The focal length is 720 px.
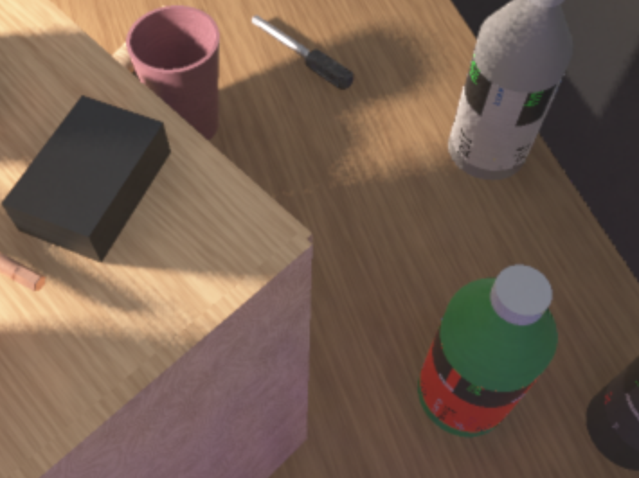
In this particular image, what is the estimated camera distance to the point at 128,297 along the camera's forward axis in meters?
0.266

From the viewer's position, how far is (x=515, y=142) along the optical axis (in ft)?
1.963

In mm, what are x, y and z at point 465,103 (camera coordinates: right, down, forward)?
(120, -113, 595)

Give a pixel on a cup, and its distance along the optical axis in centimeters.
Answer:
(173,49), 62.1 centimeters

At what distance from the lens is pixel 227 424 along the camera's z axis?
0.354 m

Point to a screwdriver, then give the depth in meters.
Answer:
[312,58], 0.688 meters

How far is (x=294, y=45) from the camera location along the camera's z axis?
70.1 cm

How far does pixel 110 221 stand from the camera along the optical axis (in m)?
0.267

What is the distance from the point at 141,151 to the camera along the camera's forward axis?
273 millimetres

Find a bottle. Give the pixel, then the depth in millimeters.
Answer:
[513,78], 532 millimeters

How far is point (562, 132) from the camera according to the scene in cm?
81.7

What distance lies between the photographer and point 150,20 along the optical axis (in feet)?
1.926

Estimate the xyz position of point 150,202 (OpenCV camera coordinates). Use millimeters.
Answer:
(-68, -15, 286)
